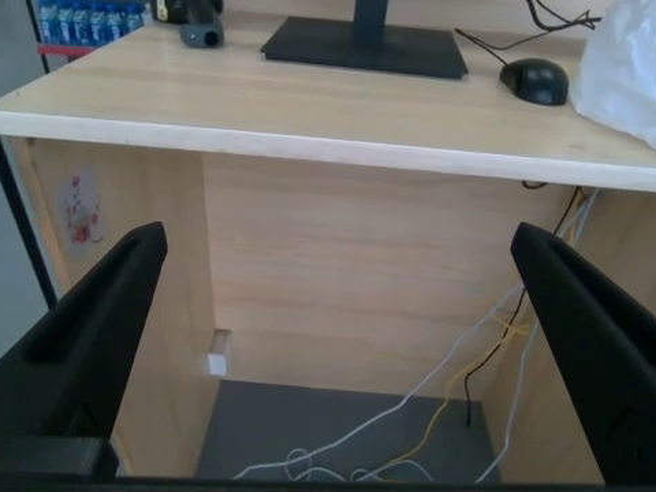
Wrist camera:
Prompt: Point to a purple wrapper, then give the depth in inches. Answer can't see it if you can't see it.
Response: can't see it

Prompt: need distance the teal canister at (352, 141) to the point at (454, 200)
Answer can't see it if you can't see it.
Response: can't see it

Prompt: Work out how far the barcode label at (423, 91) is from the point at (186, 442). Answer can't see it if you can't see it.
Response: can't see it

